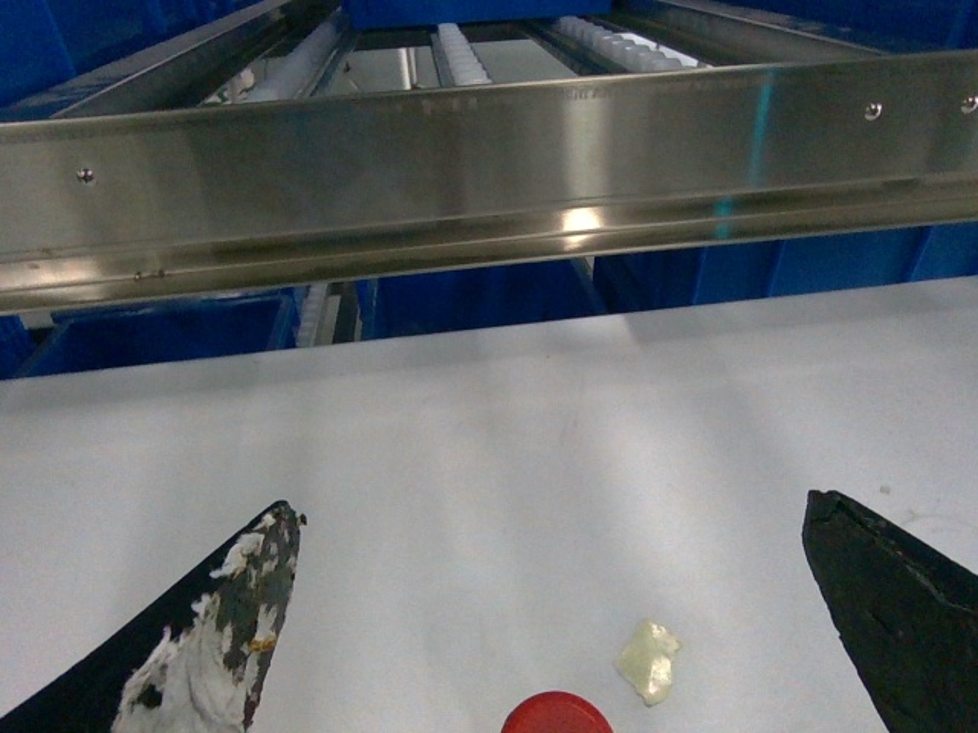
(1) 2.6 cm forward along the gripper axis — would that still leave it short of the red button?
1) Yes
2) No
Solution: 1
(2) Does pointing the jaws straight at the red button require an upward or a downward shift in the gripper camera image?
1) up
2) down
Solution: 2
